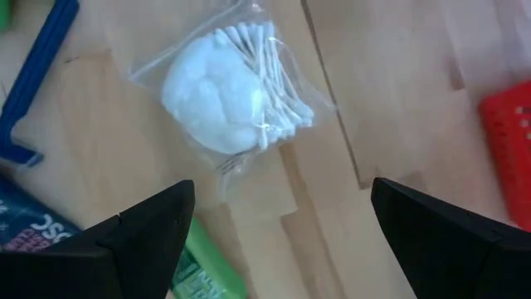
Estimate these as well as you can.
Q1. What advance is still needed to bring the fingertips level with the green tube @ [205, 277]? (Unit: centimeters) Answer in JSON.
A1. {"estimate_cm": 2.4}

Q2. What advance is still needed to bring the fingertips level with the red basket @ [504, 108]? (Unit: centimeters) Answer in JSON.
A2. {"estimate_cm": 5.7}

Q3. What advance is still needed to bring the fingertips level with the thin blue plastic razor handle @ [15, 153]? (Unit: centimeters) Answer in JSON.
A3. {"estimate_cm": 6.4}

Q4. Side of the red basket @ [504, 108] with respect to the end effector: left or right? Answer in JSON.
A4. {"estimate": "right"}

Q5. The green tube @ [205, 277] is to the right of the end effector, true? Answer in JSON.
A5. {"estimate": false}

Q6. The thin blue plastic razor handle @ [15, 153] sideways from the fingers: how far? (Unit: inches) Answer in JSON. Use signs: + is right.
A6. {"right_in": -6.7}

